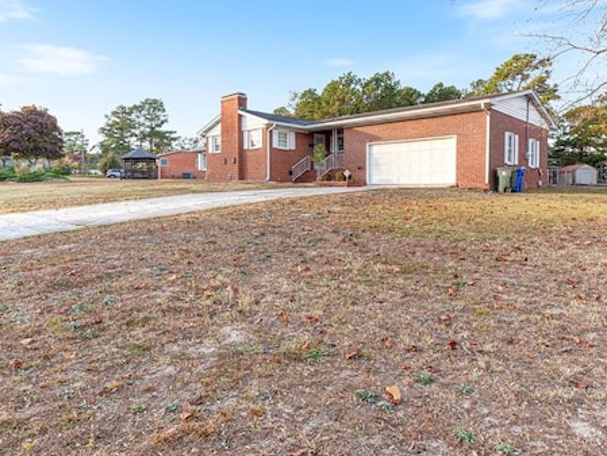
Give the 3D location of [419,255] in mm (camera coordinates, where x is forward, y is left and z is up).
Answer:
(5685, -1660, -381)

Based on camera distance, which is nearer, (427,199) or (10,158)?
(427,199)

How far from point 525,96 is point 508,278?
1779 cm

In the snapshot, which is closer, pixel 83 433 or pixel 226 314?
pixel 83 433

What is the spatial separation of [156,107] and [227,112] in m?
46.9

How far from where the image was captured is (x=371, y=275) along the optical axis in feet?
15.8

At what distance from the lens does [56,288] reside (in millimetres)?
4525

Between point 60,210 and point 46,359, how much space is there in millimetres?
9355

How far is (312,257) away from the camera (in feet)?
18.4

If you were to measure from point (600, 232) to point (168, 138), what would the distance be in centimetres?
6916

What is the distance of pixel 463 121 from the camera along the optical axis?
1708 centimetres

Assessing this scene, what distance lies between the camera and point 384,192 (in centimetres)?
1401

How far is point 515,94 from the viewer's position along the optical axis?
57.8 feet

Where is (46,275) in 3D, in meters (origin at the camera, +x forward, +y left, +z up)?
(4.99, 3.00, -0.55)

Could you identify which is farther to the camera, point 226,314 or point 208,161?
point 208,161

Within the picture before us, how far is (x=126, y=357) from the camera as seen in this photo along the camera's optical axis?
303 cm

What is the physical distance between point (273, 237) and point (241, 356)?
12.9ft

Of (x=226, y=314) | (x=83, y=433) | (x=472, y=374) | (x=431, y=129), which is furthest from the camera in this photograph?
(x=431, y=129)

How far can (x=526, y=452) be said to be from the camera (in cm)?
192

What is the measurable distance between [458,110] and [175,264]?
1539cm

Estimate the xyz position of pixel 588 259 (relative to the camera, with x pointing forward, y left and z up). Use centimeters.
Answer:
(539, -394, -43)

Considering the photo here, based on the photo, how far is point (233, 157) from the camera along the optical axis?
83.1 feet

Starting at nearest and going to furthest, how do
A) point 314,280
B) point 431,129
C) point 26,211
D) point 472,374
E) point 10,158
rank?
1. point 472,374
2. point 314,280
3. point 26,211
4. point 431,129
5. point 10,158
